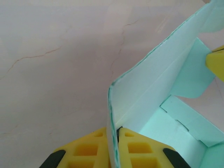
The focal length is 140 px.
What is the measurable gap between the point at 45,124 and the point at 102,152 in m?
0.152

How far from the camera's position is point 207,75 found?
0.541ft

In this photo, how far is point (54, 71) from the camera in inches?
8.88

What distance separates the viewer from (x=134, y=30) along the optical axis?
1.122 feet

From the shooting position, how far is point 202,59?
0.516 ft

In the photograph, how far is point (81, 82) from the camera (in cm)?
23.1

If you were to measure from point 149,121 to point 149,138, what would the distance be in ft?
0.507

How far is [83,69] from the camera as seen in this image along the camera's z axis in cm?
24.5

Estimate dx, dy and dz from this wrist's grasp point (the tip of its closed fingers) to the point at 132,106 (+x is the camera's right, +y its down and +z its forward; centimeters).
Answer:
(1.5, -1.7, 1.5)

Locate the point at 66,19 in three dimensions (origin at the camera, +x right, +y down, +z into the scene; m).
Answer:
(-0.098, -0.139, 0.293)

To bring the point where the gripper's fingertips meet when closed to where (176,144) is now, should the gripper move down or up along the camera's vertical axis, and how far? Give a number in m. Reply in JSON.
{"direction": "down", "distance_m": 0.060}

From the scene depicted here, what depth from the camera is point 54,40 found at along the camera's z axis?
0.256 meters

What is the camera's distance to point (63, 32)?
272 mm

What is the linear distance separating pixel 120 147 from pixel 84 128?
141 mm

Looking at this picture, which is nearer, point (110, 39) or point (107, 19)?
point (110, 39)

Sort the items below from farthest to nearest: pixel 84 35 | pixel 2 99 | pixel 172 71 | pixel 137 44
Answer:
pixel 137 44 > pixel 84 35 > pixel 2 99 > pixel 172 71

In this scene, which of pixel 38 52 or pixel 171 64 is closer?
pixel 171 64

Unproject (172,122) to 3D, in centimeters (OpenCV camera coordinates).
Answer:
(10.2, 6.5, 23.0)

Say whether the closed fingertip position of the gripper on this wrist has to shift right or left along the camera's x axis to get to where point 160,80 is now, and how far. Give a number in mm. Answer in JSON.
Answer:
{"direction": "right", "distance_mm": 44}

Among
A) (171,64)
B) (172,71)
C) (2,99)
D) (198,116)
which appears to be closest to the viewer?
(171,64)

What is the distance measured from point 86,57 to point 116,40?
0.087m

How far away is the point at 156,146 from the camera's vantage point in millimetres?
66

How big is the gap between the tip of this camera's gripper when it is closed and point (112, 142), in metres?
0.033

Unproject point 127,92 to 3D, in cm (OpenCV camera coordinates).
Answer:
(0.9, 0.6, 8.7)

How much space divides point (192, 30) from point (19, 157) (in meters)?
0.231

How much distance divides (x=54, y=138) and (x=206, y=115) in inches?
11.26

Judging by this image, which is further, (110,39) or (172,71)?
(110,39)
